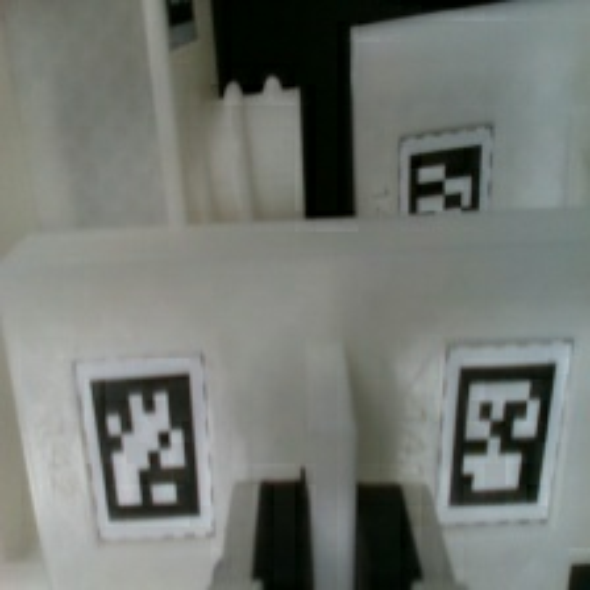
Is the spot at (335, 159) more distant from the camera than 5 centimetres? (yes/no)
Yes

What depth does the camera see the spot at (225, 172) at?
9 centimetres

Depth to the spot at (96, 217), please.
14 centimetres

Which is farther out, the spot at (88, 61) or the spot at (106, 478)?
The spot at (88, 61)

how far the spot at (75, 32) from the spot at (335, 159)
8 centimetres

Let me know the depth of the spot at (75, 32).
12 centimetres

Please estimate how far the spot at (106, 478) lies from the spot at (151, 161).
7 centimetres

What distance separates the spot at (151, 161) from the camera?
13 centimetres

